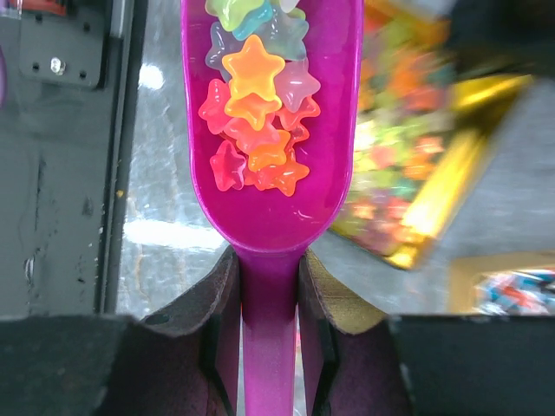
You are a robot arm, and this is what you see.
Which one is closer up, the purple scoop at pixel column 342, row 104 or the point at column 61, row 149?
The purple scoop at pixel column 342, row 104.
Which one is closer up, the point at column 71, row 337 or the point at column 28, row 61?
The point at column 71, row 337.
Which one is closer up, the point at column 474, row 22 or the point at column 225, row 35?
The point at column 225, row 35.
